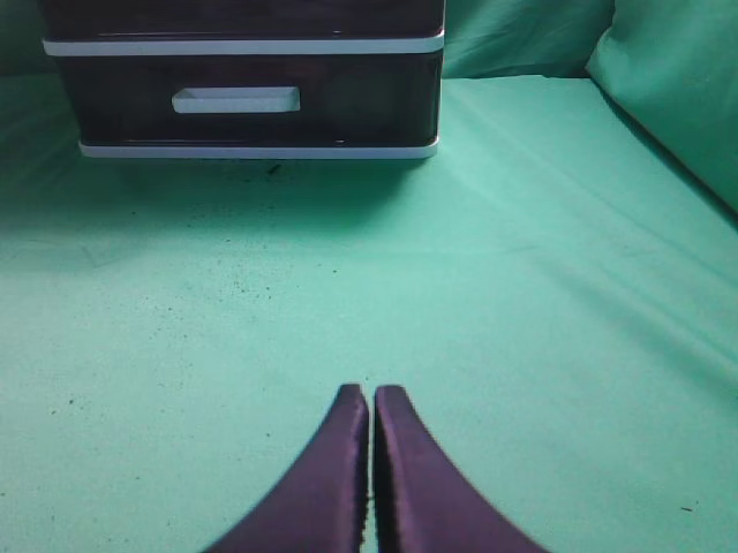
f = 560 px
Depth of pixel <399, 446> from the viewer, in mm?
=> 89 mm
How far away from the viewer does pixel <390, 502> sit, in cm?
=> 8.1 cm
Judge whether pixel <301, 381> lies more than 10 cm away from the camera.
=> Yep
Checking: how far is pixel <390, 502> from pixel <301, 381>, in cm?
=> 22.1 cm
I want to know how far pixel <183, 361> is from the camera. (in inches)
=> 12.3 in
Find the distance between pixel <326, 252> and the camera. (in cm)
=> 38.7 cm
